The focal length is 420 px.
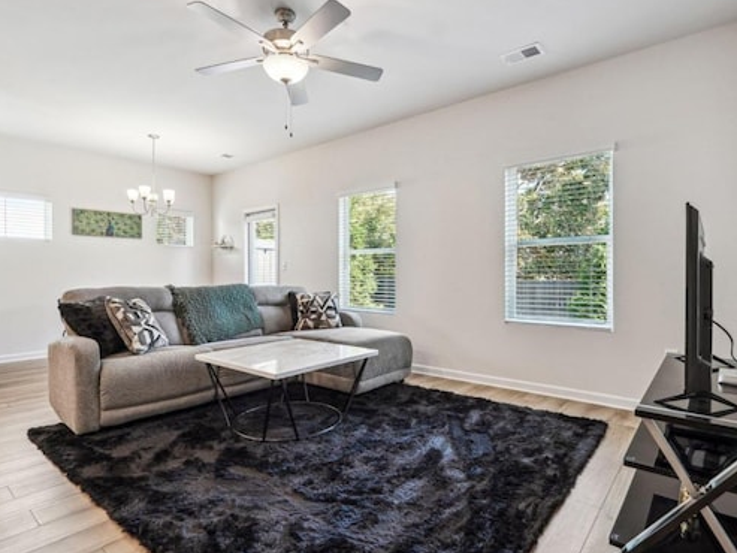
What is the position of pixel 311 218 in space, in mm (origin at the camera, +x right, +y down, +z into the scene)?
(-737, -754, 5547)

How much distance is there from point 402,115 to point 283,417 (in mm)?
3206

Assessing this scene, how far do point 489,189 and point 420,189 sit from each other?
0.77 meters

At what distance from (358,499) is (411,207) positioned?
3.13 m

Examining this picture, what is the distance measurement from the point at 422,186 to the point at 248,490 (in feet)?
10.7

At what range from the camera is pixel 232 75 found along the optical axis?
356 centimetres

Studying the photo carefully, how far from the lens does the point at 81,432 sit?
266 cm

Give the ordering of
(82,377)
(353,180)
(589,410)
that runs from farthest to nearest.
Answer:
(353,180), (589,410), (82,377)

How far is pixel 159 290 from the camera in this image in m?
3.75

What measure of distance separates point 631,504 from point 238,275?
603 centimetres

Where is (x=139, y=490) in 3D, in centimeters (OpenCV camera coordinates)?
(-107, 101, 200)

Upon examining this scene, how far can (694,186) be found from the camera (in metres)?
2.86

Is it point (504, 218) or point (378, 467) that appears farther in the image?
point (504, 218)

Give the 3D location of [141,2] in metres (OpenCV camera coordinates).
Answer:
(-1.37, -1.66, 2.60)

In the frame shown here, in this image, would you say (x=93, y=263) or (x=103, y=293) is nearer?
(x=103, y=293)

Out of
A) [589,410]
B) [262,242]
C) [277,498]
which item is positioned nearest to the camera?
[277,498]

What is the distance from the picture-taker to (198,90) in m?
3.85

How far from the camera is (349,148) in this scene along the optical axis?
5.09m

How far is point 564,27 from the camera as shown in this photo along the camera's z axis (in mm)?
2808

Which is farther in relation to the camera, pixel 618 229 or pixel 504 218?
pixel 504 218

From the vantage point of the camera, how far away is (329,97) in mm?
3993

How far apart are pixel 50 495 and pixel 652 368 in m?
3.74

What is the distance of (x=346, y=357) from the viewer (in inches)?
107
